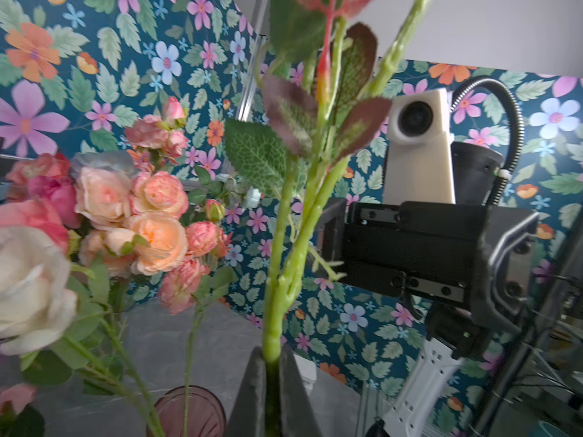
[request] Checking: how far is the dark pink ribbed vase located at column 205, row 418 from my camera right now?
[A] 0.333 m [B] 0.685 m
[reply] A
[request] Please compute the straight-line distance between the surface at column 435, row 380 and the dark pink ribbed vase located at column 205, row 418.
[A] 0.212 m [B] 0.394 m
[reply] B
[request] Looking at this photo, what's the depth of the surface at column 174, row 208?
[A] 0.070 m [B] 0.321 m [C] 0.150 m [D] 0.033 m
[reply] B
